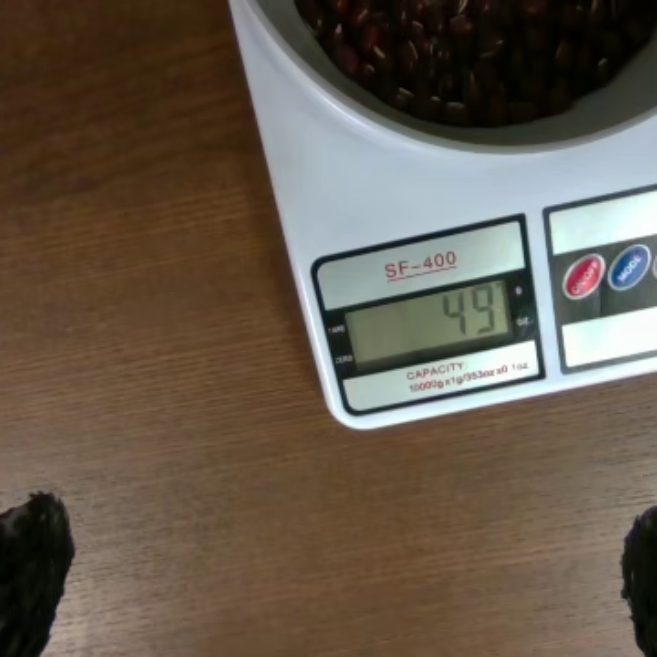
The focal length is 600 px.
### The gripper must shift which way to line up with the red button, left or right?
right

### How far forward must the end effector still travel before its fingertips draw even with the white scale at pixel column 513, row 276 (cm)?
about 10.6 centimeters

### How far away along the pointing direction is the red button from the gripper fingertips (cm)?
about 10.6 centimeters

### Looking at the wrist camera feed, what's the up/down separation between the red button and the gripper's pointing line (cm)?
up by 0.6 centimeters

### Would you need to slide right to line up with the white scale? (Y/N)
Y

